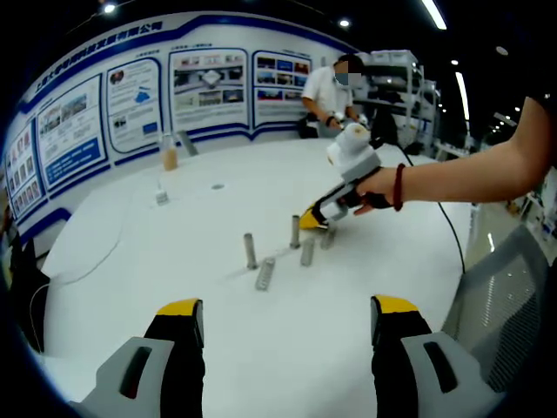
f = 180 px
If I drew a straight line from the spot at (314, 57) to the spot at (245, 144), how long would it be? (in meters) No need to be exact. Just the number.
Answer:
1.8
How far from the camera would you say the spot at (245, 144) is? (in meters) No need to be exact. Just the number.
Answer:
2.3
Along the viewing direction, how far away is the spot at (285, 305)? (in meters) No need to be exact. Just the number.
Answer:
0.2
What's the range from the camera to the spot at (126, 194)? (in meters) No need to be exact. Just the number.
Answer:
0.5
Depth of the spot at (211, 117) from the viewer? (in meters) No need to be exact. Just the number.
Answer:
1.8
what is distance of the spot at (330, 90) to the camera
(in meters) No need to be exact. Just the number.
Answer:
1.2
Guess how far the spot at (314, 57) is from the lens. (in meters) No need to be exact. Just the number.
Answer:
2.0
